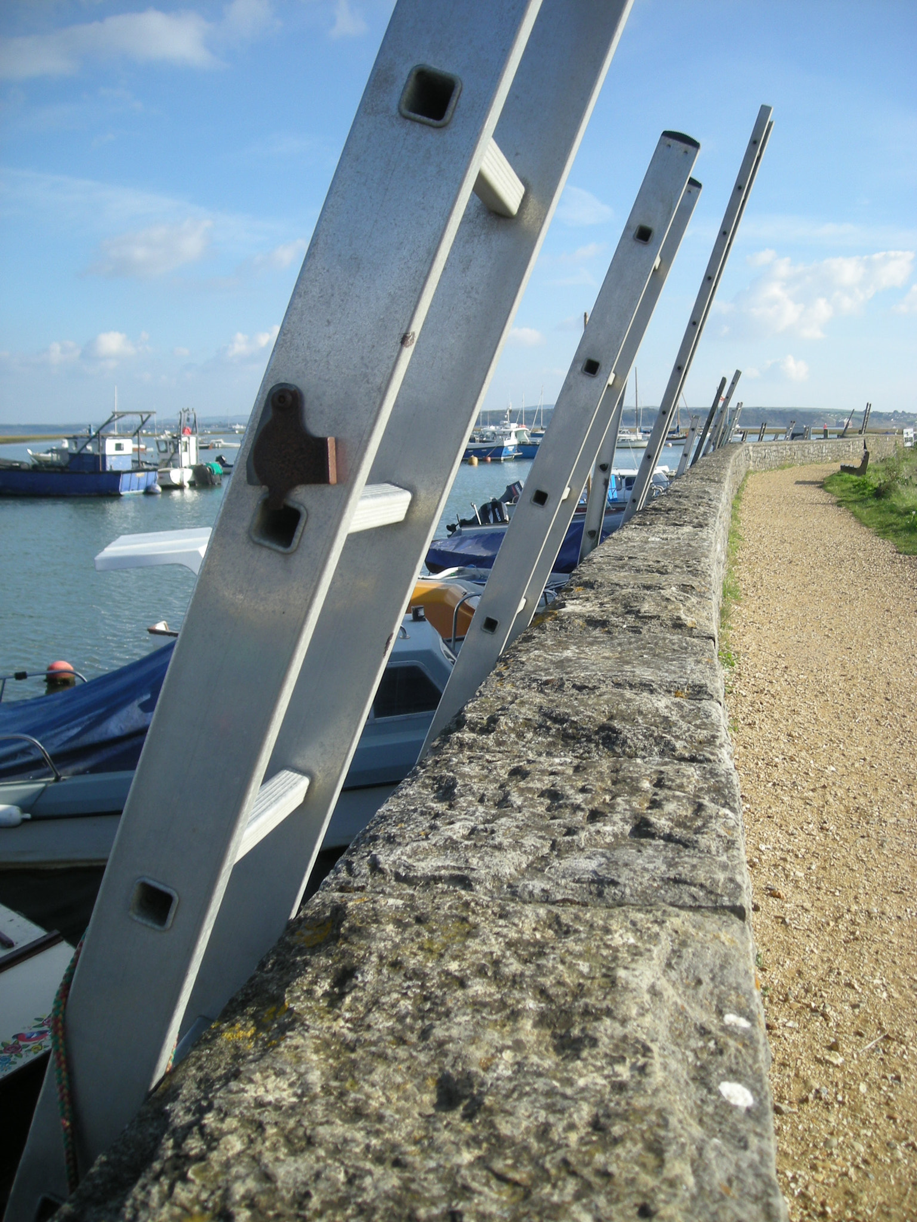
### Which one is more in the foreground, the ladder rail @ x=569, y=425 or pixel x=409, y=113?
pixel x=409, y=113

### what is distance of pixel x=225, y=681 to the camera
(Unit: centimetres) Number only.
129

### What's the range from the camera to pixel x=270, y=411? (Unit: centimetres) Number only.
127

